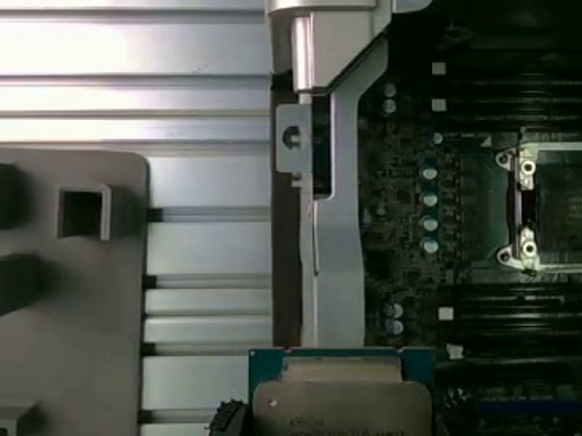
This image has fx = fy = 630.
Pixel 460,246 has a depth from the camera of 36.2 cm.
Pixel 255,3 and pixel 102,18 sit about 9.2 cm from each other.
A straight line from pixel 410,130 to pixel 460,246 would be 7.2 cm long.
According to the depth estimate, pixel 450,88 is 35.5 cm from the camera.
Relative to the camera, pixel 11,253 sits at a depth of 37.1 cm.
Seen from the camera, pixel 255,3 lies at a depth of 37.4 cm.
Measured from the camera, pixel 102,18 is 37.4 cm away.
